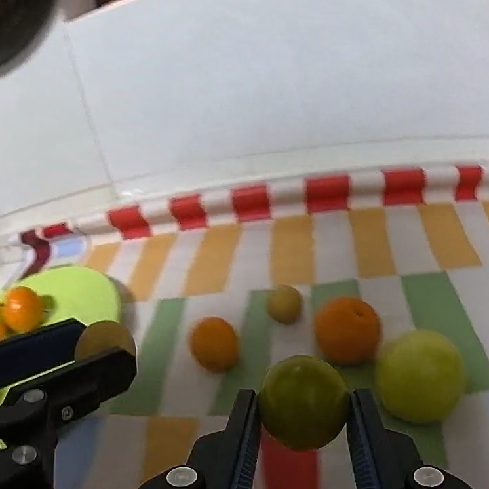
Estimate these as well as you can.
How far is the large yellow-green fruit seen at [419, 374] from me, looking through this camera? 0.191 meters
How wide does the large orange seen at [347, 324] measure? 0.040 meters
